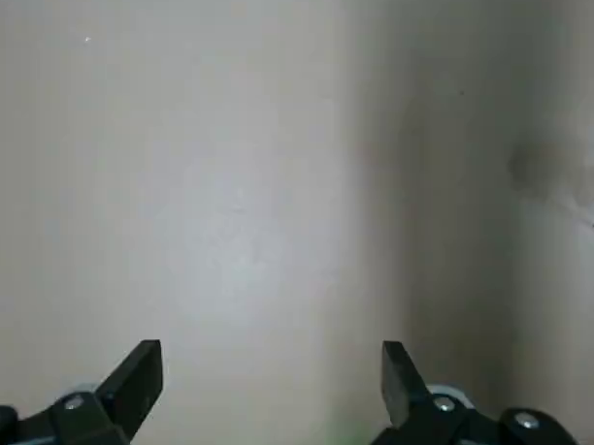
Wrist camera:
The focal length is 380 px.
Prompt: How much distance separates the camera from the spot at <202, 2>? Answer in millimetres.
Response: 520 mm

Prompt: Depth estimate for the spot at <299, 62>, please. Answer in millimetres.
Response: 532 mm

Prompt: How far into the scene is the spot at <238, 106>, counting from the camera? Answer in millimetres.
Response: 547 mm

